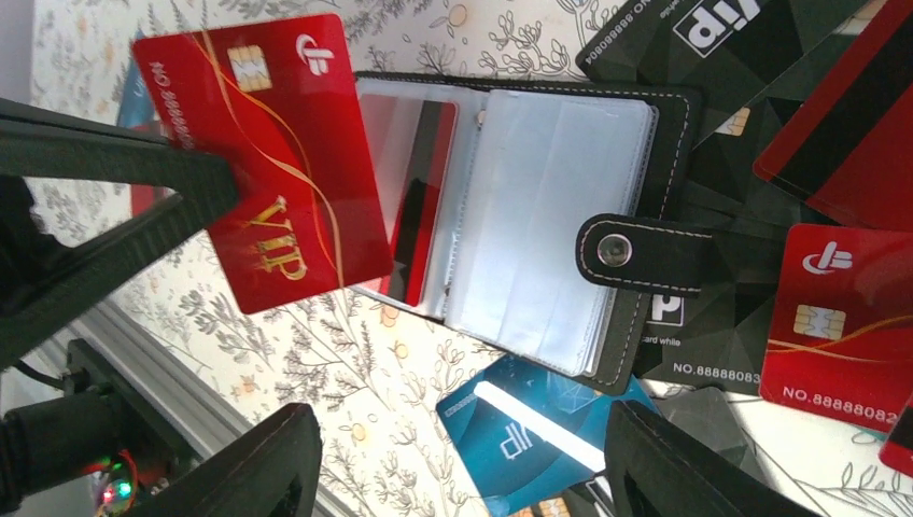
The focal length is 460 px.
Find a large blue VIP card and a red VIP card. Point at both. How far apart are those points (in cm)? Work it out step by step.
Large blue VIP card: pixel (524, 419), depth ~ 18.3 cm
Red VIP card: pixel (838, 360), depth ~ 12.8 cm
Offset in the image plane ~ 8.7 cm
Depth offset = 18.3 - 12.8 = 5.5 cm
Distance = sqrt(offset in the image plane**2 + depth offset**2) = sqrt(8.7**2 + 5.5**2) = 10.3 cm
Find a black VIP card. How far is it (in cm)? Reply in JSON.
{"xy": [714, 45], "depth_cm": 14.3}
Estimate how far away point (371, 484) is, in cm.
23.5
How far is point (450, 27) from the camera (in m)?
0.196
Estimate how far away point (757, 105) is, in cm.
13.8
